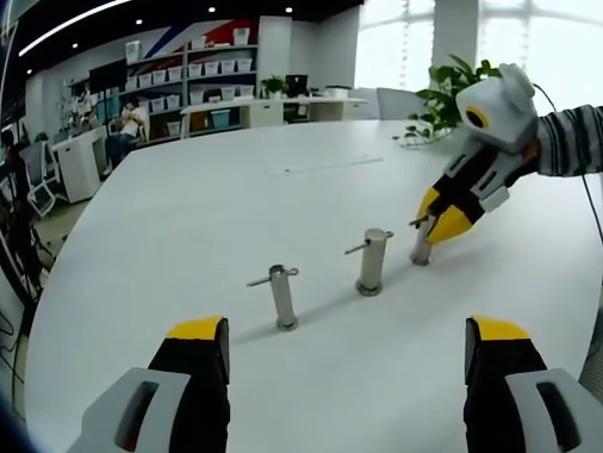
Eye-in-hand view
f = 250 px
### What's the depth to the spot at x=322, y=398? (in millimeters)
approximately 148 millimeters

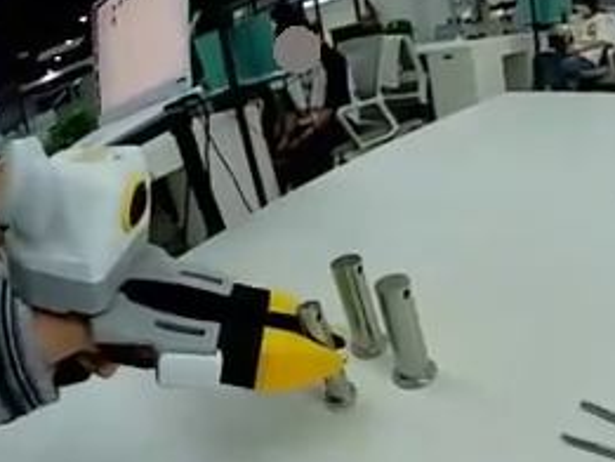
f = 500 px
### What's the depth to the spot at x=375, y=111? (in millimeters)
approximately 2613 millimeters

